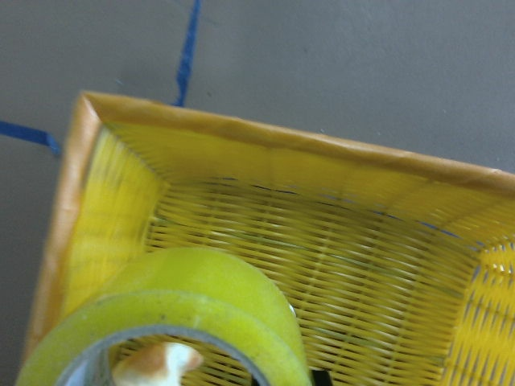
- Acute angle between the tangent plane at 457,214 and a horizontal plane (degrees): 69 degrees
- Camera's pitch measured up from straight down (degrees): 9 degrees
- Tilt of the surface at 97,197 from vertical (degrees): 5 degrees
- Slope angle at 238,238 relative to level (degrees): 4 degrees
